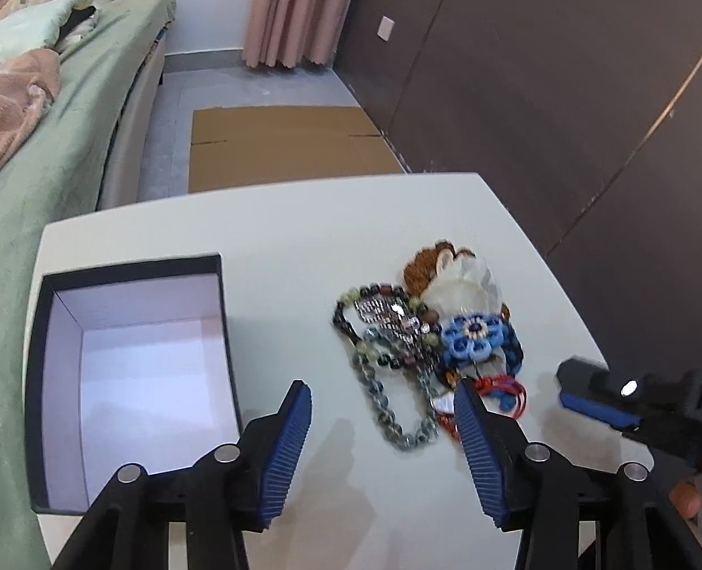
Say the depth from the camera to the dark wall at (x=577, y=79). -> 50.0 cm.
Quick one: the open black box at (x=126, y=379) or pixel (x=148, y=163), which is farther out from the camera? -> Pixel (x=148, y=163).
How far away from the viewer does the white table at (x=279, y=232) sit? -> 25.9 cm.
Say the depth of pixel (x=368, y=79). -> 125.3 cm.
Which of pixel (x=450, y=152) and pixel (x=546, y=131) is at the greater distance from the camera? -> Pixel (x=450, y=152).
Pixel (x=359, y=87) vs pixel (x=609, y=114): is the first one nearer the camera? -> No.
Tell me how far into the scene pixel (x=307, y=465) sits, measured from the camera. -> 17.0 cm.
